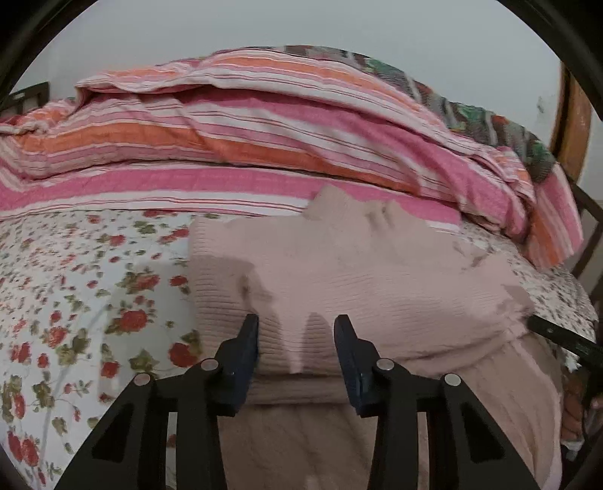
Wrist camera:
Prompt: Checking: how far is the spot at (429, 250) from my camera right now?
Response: 26 centimetres.

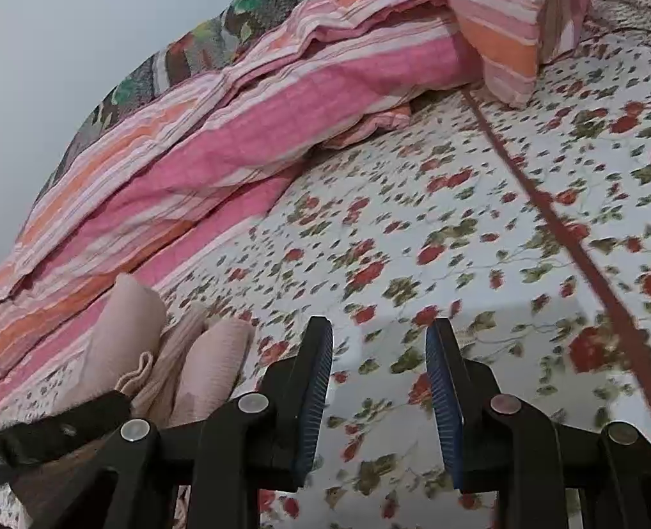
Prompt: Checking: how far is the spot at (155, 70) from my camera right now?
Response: 57 centimetres.

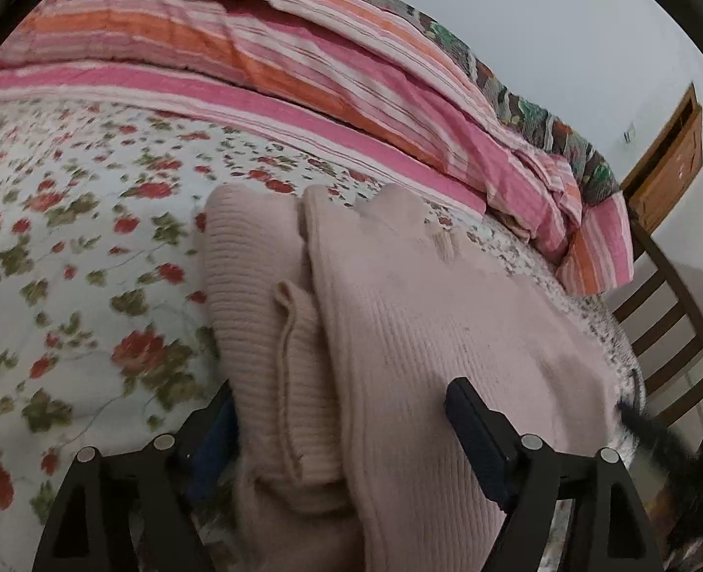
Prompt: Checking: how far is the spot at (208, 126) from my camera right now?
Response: 25 centimetres.

